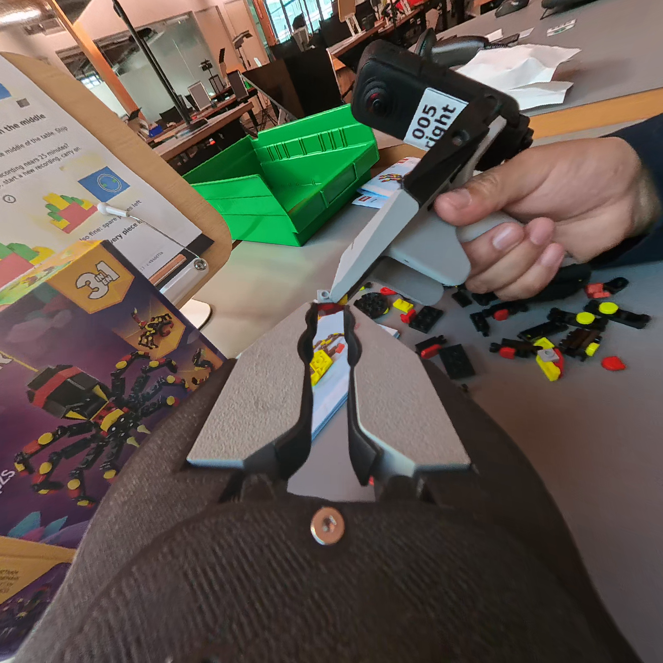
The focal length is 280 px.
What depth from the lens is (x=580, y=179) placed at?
5.99 inches

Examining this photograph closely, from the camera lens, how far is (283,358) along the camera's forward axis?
9.5 cm

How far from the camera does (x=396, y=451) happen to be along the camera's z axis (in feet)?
0.217

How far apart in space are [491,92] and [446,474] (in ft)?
0.774

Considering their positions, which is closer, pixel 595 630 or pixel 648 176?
pixel 595 630

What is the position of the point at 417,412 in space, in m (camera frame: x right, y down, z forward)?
(0.024, 0.022, 0.076)

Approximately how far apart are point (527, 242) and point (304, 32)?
5.177 m

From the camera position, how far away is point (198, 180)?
1.662 ft

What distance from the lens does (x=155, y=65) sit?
1675mm

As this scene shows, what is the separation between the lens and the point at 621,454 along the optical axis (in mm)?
131

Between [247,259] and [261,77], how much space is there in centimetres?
56.2

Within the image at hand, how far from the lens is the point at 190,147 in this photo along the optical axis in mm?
1537

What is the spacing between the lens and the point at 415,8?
342.6cm

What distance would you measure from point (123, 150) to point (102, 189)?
0.052 m

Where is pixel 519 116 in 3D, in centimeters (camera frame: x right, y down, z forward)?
(12.6, -14.4, 18.6)

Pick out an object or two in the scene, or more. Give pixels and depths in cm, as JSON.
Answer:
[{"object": "grey tabletop", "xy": [538, 448], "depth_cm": 14.3}]

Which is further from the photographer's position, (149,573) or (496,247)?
(496,247)

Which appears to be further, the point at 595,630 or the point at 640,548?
the point at 640,548
